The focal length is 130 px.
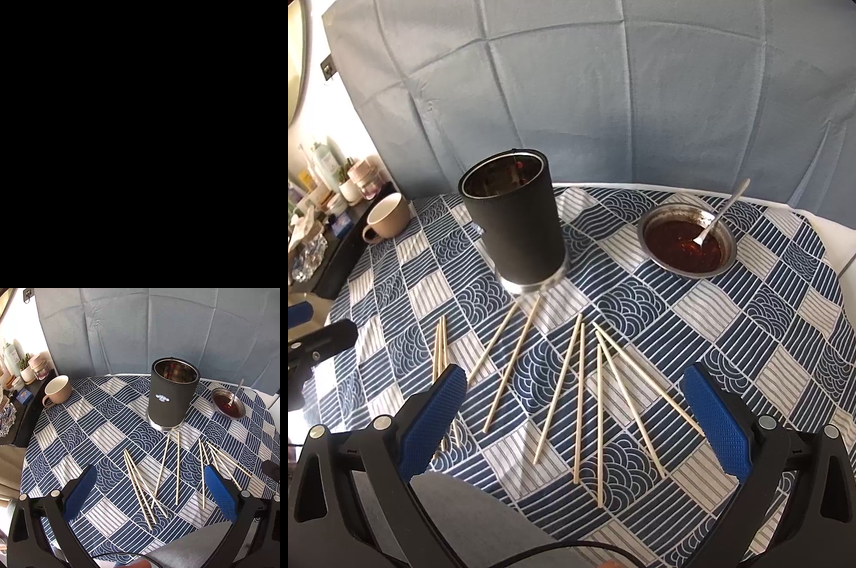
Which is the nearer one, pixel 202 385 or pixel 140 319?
pixel 140 319

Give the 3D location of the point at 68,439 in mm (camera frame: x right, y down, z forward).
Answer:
(-205, 34, 341)

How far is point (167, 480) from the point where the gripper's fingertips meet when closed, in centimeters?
18.7

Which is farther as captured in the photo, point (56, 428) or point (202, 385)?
point (202, 385)

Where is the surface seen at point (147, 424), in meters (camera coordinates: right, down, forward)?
(0.020, -0.010, 0.370)

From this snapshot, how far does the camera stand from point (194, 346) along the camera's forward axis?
364mm

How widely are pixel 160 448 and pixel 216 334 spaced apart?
417 millimetres

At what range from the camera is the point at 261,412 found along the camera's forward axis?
0.41 metres

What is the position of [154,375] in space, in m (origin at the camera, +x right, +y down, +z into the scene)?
(0.028, -0.104, 0.248)

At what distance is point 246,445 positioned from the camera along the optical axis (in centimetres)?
32.6

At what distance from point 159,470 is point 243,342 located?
53.3 cm

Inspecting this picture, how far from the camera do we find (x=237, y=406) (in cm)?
39.3

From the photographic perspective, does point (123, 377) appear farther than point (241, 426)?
Yes

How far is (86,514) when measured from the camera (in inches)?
9.39

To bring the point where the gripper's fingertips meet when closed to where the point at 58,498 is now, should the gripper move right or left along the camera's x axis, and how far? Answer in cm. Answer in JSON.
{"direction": "left", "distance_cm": 6.1}

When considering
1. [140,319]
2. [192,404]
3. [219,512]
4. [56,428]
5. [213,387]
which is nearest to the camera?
[219,512]

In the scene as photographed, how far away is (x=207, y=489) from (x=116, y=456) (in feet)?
0.79

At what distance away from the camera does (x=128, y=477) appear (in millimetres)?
291

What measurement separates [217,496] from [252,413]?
0.54 m

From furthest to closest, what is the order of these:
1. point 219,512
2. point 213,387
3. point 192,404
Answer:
1. point 213,387
2. point 192,404
3. point 219,512

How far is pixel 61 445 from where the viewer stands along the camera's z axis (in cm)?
32.8

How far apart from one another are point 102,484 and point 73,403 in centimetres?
28.9

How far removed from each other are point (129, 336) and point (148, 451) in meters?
0.36

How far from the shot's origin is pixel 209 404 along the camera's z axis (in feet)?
1.35

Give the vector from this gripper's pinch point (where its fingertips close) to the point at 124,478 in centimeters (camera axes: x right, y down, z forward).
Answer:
(-4.7, 8.2, 16.1)

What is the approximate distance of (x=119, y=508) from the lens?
0.25 m

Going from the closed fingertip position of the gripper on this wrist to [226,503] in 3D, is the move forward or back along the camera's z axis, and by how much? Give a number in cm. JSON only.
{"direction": "back", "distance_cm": 6.8}
